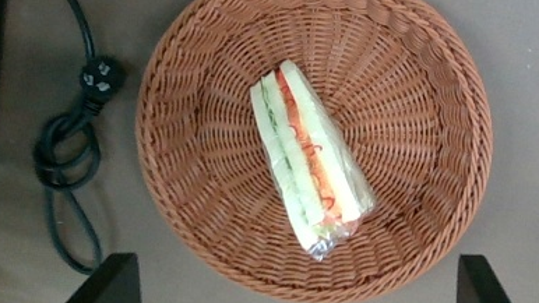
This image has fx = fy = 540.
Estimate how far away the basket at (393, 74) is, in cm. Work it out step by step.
True size ≈ 29.0 cm
Edges: (137, 132), (490, 132)
Size in the image = 490 - 137 = 353 px
Distance = focal length × true size / size in the image = 540 × 29.0 / 353 = 44.4 cm
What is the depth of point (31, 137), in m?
0.522
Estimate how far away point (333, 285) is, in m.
0.477
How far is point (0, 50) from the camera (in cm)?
50.4
